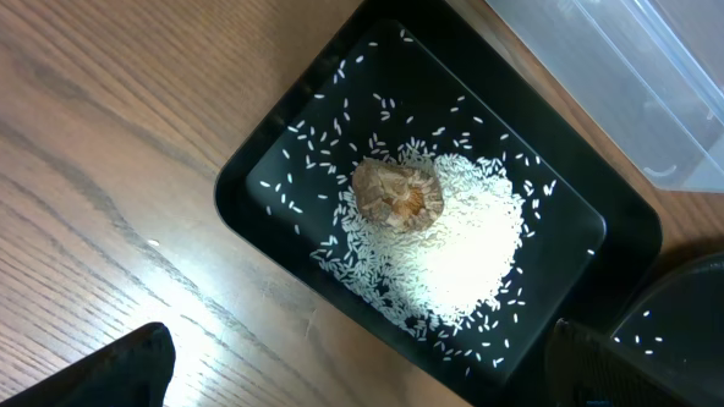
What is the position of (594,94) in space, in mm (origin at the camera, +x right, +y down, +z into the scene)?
(172, -81, 291)

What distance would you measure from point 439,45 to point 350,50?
0.205 feet

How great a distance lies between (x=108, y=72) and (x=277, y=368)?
0.719 feet

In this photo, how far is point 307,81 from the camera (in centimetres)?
26.0

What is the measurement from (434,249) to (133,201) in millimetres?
203

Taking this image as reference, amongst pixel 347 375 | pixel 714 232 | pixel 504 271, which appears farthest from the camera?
pixel 714 232

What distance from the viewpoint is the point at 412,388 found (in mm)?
294

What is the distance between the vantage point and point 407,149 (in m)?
0.28

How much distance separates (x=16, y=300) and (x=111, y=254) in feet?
0.19

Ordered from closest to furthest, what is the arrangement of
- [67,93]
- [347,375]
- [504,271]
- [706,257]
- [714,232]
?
[67,93], [347,375], [504,271], [706,257], [714,232]

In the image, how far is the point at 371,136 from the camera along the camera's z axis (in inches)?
10.82

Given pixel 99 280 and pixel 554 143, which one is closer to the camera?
pixel 99 280

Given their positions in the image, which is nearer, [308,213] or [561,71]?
[308,213]

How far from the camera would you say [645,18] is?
211 mm

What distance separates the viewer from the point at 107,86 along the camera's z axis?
0.24 meters

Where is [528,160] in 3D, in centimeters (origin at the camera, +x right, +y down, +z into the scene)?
(12.8, -3.3, 30.3)

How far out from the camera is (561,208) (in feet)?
1.03

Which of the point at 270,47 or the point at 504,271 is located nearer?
the point at 270,47

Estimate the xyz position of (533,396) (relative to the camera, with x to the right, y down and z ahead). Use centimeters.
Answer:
(12.6, 14.2, 29.1)

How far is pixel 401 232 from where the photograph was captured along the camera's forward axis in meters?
0.28

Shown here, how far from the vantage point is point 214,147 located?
256mm

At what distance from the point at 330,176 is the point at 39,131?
177 millimetres
